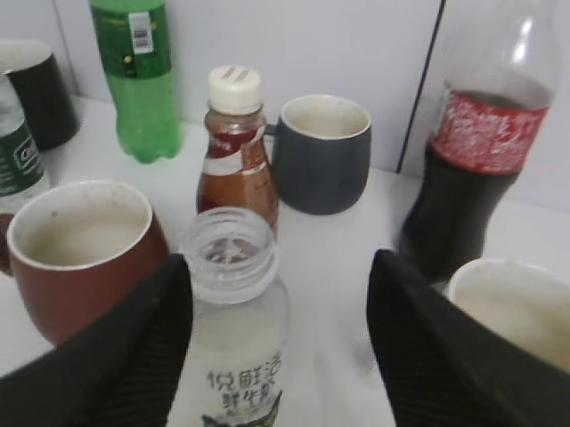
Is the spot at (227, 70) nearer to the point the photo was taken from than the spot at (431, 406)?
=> No
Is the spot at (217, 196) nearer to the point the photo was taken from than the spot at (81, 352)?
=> No
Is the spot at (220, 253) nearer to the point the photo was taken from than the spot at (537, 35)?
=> Yes
